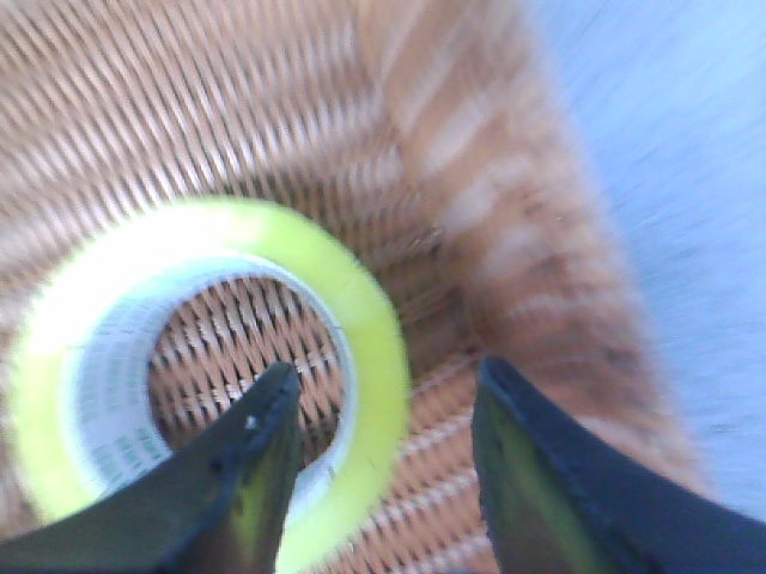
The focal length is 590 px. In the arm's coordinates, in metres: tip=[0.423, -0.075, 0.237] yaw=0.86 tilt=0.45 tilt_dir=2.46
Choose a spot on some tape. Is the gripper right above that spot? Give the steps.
Tape: pixel (86, 437)
Where the gripper would land: (378, 393)
Error right in the picture ~ -0.086 m
Error up in the picture ~ -0.016 m
Picture right, in the arm's axes = (cos(yaw), sin(yaw)) = (cos(0.86), sin(0.86)) = (0.652, 0.758)
Picture up, in the arm's axes = (-sin(yaw), cos(yaw)) = (-0.758, 0.652)
Move = error right * picture right + error up * picture up = -0.086 * (0.652, 0.758) + (-0.016) * (-0.758, 0.652) = (-0.044, -0.076) m
Target = tip + move = (0.423, -0.075) + (-0.044, -0.076) = (0.379, -0.151) m
Length of the move = sqrt((-0.044)**2 + (-0.076)**2) = 0.088 m
Lined up (within 0.02 m)? 0.088 >= 0.02, so no
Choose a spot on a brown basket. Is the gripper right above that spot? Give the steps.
Brown basket: pixel (397, 120)
Where the gripper would land: (378, 393)
Error right in the picture ~ 0.004 m
Error up in the picture ~ 0.098 m
Picture right, in the arm's axes = (cos(yaw), sin(yaw)) = (cos(0.86), sin(0.86)) = (0.652, 0.758)
Picture up, in the arm's axes = (-sin(yaw), cos(yaw)) = (-0.758, 0.652)
Move = error right * picture right + error up * picture up = 0.004 * (0.652, 0.758) + 0.098 * (-0.758, 0.652) = (-0.072, 0.067) m
Target = tip + move = (0.423, -0.075) + (-0.072, 0.067) = (0.351, -0.008) m
Length of the move = sqrt((-0.072)**2 + 0.067**2) = 0.098 m
Lined up (within 0.02 m)? 0.098 >= 0.02, so no
